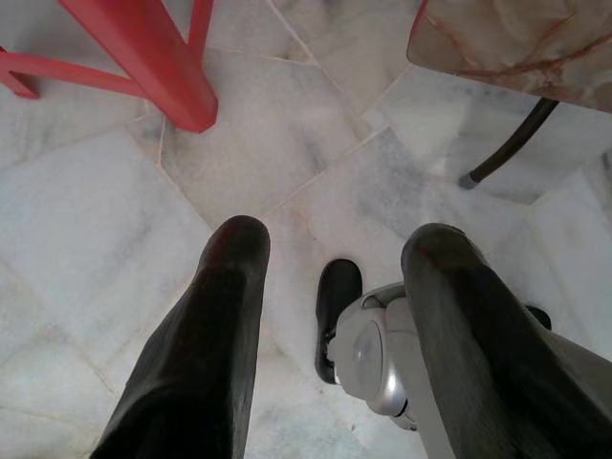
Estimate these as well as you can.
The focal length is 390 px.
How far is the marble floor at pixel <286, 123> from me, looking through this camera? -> about 65.9 cm
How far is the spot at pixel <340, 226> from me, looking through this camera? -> about 65.6 cm
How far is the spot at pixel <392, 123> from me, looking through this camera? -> about 66.3 cm
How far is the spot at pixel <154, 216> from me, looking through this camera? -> about 64.8 cm
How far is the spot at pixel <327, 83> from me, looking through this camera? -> about 66.3 cm
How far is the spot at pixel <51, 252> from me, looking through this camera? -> about 64.5 cm
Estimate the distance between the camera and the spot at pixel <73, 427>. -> about 63.7 cm
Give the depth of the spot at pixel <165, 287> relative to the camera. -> about 64.5 cm
